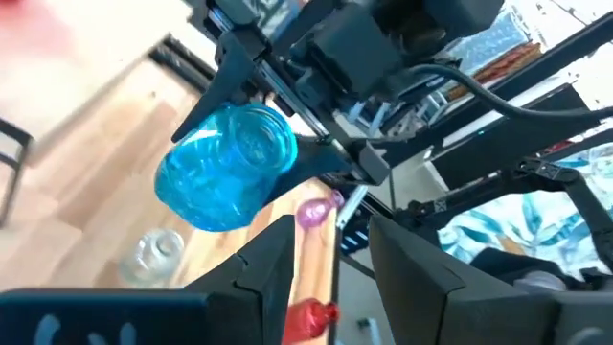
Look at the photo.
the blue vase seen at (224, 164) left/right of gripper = left
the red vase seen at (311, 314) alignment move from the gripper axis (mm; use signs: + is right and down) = [-6, 300]
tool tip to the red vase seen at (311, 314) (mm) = 403
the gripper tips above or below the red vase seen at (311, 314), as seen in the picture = above
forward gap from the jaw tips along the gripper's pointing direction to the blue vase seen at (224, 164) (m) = 0.08
